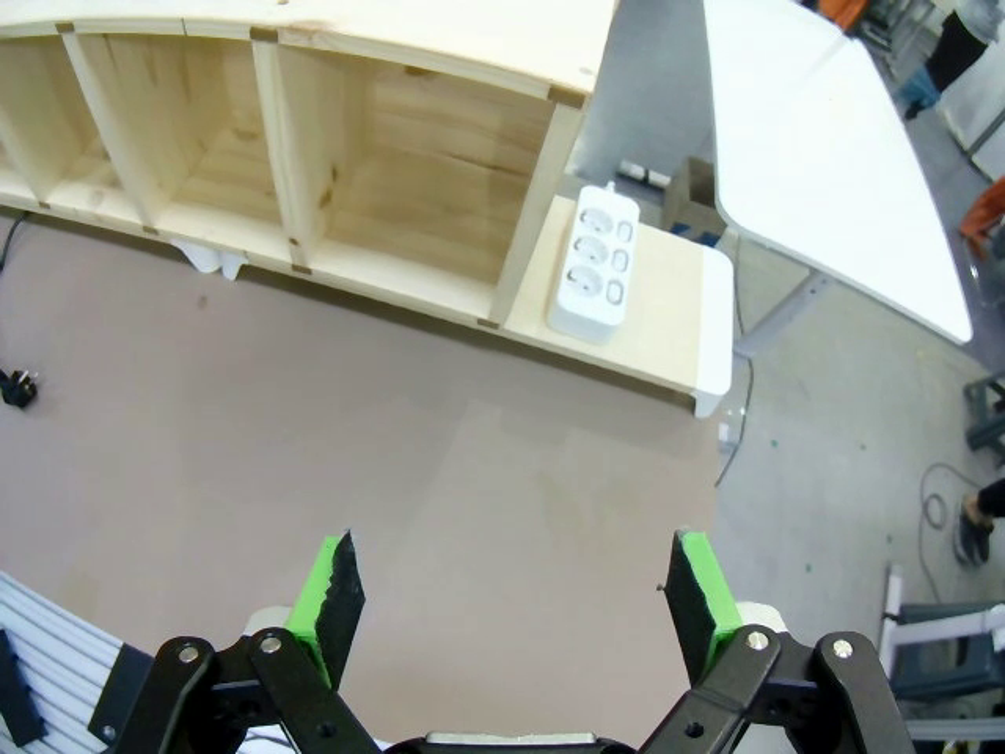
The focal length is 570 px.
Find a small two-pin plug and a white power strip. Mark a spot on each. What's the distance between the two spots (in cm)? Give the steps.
Small two-pin plug: pixel (19, 385), depth ≈ 44.6 cm
White power strip: pixel (591, 291), depth ≈ 53.5 cm
Difference across the image ≈ 60.6 cm
Depth difference = 53.5 − 44.6 = 8.9 cm
Straight-line distance = √(difference across the image² + depth difference²) = √(60.6² + 8.9²) = 61.3 cm
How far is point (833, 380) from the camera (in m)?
1.83
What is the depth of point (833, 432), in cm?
174.0
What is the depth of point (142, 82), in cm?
38.6
